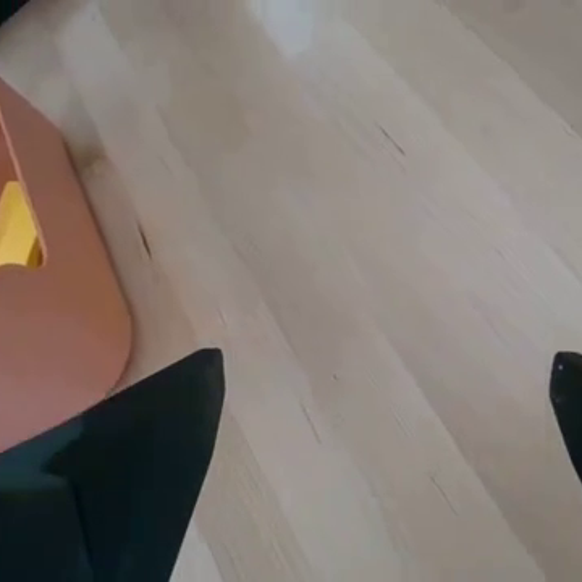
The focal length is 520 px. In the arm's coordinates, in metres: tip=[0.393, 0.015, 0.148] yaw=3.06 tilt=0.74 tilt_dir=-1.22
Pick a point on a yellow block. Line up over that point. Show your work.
Yellow block: at (12, 240)
Spot straight below the gripper: (471, 415)
Offset right in the picture ≈ -0.273 m
Offset up in the picture ≈ 0.110 m
Picture right, in the arm's axes = (cos(yaw), sin(yaw)) = (cos(3.06), sin(3.06)) = (-0.997, 0.082)
Picture up, in the arm's axes = (-sin(yaw), cos(yaw)) = (-0.082, -0.997)
Move = offset right × picture right + offset up × picture up = -0.273 × (-0.997, 0.082) + 0.110 × (-0.082, -0.997) = (0.263, -0.132) m
Goal = tip + move = (0.393, 0.015) + (0.263, -0.132) = (0.656, -0.117) m
Length of the move = √(0.263² + (-0.132)²) = 0.294 m
Lined up before moving (within 0.02 m)? 0.294 ≥ 0.02, so no
